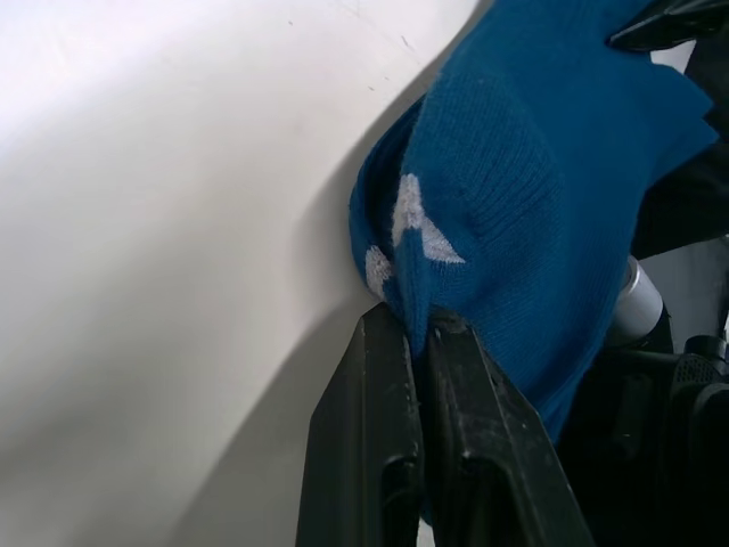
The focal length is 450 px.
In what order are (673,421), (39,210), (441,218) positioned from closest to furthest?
(39,210) < (441,218) < (673,421)

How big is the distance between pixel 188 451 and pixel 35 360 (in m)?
0.029

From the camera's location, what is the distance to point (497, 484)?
5.7 cm

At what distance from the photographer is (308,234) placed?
97mm

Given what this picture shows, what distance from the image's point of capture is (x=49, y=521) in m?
0.068

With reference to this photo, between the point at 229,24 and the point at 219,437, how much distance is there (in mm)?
84

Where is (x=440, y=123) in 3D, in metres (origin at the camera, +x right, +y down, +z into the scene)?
(0.017, -0.032, 0.096)

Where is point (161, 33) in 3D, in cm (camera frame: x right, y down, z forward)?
(-3.9, -4.7, 8.6)

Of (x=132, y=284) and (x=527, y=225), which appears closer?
(x=132, y=284)

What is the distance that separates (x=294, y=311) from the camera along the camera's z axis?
0.305ft

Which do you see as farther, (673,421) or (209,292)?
(673,421)

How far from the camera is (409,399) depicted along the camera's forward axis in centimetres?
6.4

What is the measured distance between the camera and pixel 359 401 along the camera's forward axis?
0.063m

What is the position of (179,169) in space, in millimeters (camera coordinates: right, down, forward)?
(-34, -20, 84)

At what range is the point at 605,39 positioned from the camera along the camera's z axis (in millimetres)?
162

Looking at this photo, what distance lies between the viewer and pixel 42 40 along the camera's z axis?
75 mm

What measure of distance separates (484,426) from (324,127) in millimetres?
75

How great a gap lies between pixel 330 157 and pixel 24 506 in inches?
3.30

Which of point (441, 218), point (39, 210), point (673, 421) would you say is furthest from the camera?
point (673, 421)

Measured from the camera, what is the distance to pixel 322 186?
0.101 m

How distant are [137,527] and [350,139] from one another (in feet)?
0.290

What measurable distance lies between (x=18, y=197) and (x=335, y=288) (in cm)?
5.8
